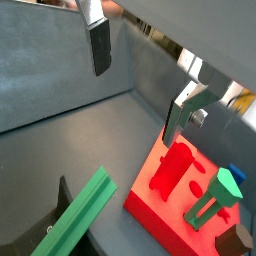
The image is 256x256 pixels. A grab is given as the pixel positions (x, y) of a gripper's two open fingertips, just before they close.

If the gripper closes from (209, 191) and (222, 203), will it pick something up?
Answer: No

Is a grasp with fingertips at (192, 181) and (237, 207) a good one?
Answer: Yes

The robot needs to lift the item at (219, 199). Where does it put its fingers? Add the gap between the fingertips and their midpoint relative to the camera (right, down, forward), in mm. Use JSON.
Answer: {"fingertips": [[201, 176], [232, 219]], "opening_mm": 65, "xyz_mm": [153, 87, 261]}

